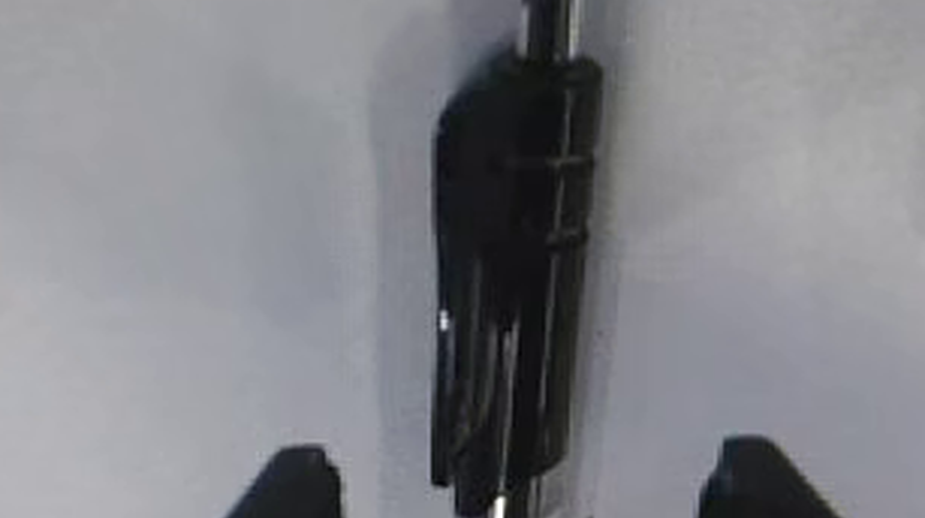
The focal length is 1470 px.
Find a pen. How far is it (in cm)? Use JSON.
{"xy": [516, 127], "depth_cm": 13.8}
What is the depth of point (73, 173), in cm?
15.0
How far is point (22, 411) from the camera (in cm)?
16.0
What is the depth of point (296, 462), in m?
0.113
